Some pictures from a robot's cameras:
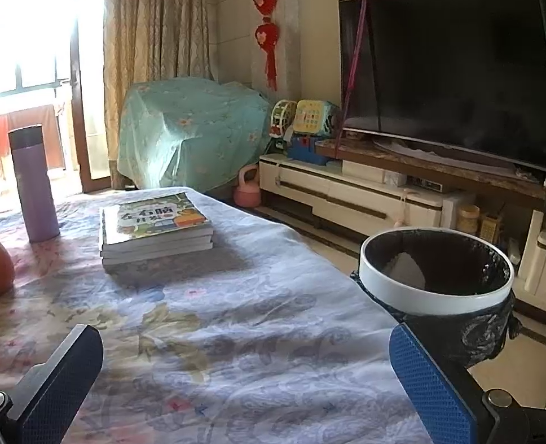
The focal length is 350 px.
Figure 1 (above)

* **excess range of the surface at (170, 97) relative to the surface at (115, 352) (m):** 1.94
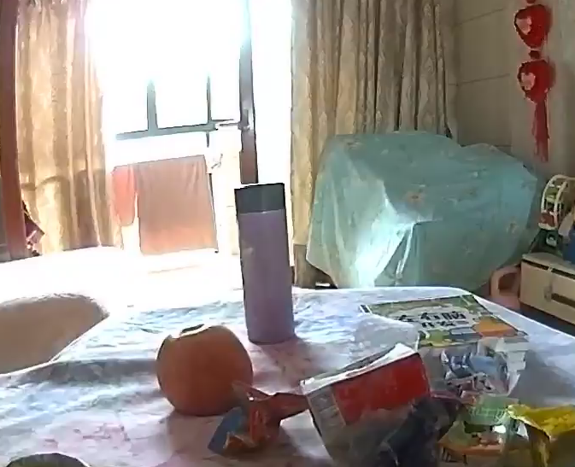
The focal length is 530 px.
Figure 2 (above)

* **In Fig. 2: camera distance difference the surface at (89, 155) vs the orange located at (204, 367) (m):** 3.13
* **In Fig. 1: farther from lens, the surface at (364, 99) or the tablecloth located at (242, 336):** surface at (364, 99)
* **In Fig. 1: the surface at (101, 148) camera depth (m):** 2.53
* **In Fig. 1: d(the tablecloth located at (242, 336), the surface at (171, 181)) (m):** 1.80
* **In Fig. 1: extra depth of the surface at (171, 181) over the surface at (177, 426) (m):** 1.77
